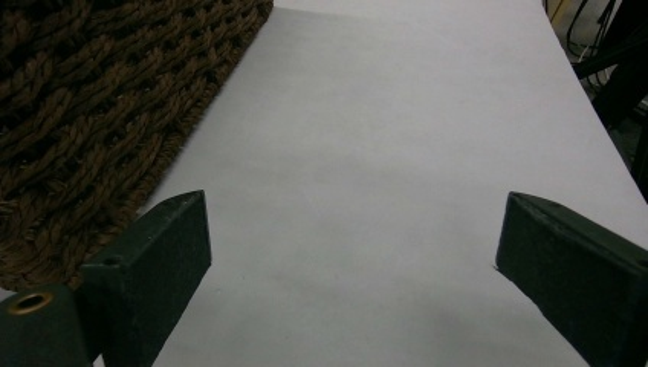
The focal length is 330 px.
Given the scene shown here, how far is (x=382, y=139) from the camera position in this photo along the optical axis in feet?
0.55

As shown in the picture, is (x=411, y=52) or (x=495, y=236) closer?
(x=495, y=236)

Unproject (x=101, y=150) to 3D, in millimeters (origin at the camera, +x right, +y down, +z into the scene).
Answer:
(-78, -11, 116)

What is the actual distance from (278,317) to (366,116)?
113mm

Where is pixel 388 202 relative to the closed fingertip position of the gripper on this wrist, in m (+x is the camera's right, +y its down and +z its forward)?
(0.019, 0.002, 0.031)

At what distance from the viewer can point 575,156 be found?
0.16m

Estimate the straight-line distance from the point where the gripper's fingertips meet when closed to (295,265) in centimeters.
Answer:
3.3

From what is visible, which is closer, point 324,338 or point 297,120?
point 324,338

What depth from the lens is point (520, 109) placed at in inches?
7.33

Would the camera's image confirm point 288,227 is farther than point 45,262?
Yes

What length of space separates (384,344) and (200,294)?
2.53 inches

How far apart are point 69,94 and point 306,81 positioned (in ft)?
0.42

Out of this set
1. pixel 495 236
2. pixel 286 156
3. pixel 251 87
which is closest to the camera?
pixel 495 236

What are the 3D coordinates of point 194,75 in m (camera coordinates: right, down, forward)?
(-0.065, -0.054, 0.167)

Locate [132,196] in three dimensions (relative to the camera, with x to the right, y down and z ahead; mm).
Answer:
(-77, 5, 133)

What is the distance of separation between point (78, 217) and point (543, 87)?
244 mm

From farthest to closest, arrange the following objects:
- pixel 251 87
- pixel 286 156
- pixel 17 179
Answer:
pixel 251 87 → pixel 286 156 → pixel 17 179

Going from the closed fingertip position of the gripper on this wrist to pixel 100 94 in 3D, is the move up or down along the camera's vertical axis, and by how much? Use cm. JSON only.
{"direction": "up", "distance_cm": 3.7}

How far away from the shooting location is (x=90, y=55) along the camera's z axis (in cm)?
10.6

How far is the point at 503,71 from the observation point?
0.695ft

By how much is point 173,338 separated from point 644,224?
7.32 inches

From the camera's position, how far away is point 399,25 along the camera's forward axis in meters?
0.25

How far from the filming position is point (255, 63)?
0.22 meters

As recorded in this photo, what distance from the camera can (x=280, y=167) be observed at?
0.511 ft

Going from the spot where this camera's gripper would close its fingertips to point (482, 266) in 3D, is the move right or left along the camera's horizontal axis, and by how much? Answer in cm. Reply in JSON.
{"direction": "right", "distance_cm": 5.0}

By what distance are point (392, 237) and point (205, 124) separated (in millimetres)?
112

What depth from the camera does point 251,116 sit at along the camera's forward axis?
18.0 cm
